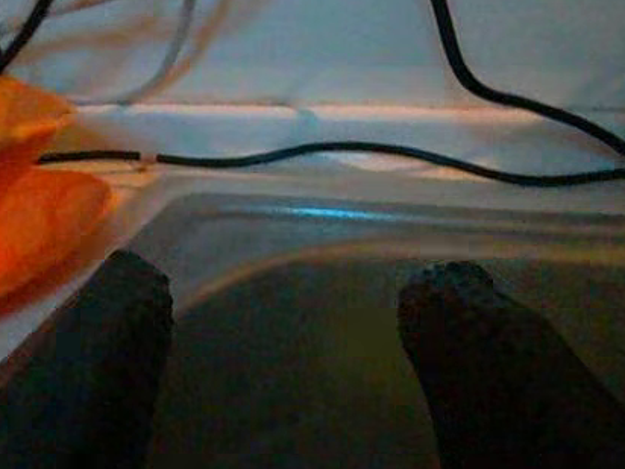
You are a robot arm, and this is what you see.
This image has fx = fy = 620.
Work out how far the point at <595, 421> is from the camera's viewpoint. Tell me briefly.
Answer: About 2.7 inches.
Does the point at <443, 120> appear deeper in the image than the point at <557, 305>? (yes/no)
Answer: Yes.
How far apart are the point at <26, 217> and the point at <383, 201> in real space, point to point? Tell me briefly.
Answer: Around 6.9 inches.
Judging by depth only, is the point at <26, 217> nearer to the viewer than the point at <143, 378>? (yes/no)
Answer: No.
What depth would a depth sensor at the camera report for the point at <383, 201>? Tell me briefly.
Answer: 12.4 inches or so.
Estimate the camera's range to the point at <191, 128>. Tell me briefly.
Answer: It's roughly 14.4 inches from the lens.
